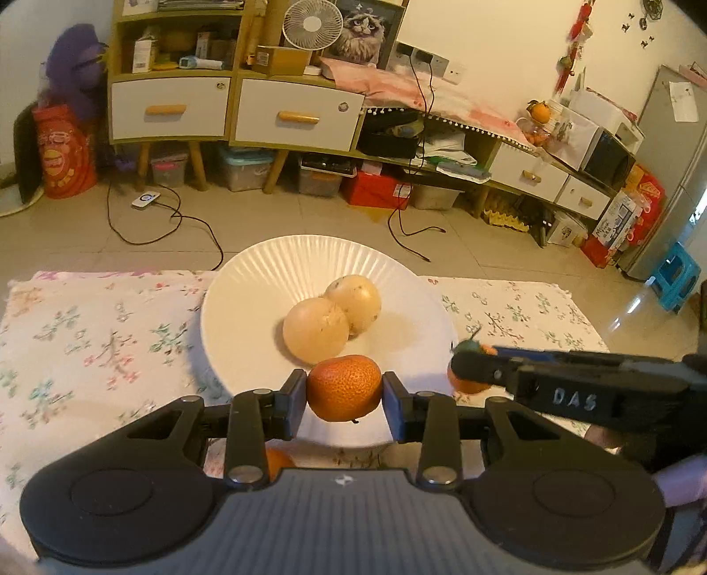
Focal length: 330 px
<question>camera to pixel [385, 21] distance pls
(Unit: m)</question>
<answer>0.832 meters</answer>
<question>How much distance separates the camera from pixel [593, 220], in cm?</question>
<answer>141.8 centimeters</answer>
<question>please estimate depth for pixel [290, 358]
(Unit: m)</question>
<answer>0.256 meters</answer>
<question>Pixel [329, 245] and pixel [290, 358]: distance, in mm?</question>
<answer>125 millimeters</answer>
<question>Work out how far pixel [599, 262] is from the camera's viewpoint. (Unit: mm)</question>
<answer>1449 millimeters</answer>
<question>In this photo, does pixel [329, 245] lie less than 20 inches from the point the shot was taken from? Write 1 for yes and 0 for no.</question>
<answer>1</answer>
